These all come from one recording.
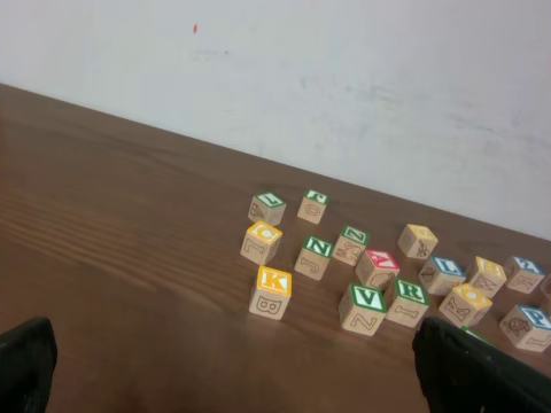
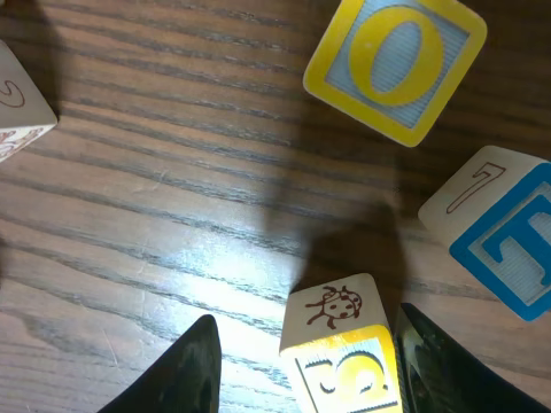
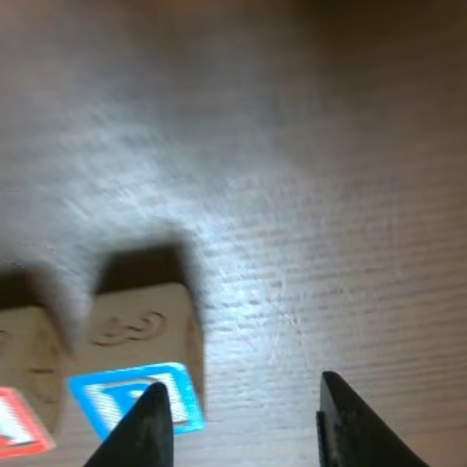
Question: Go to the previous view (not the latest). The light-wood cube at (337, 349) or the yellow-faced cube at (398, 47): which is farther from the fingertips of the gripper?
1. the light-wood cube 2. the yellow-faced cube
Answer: 2

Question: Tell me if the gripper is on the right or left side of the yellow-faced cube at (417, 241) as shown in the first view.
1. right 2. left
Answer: 2

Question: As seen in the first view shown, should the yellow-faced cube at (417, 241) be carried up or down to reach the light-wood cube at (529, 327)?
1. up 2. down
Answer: 2

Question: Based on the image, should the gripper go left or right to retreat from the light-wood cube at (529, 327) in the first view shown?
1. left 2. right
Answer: 1

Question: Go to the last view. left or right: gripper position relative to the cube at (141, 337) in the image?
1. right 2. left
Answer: 1

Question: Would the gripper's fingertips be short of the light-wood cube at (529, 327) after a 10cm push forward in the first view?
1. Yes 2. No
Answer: 1

